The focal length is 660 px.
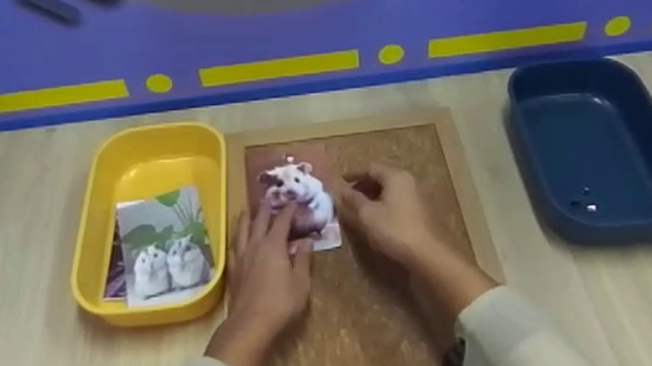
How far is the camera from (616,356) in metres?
0.71

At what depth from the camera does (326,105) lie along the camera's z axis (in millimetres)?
909

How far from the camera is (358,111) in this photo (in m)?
0.89

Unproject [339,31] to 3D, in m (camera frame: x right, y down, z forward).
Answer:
(0.018, -0.201, 0.852)

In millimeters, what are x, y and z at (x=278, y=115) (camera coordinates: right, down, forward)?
(-66, -93, 900)

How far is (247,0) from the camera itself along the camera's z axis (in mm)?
791

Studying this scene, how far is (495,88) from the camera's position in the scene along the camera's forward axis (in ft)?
2.97

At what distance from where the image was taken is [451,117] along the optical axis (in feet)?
2.87

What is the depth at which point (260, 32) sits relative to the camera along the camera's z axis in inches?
32.80

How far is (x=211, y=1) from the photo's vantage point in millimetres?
780

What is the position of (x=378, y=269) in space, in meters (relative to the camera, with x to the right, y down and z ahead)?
(0.058, 0.094, 0.759)

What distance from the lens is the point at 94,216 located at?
77.7cm
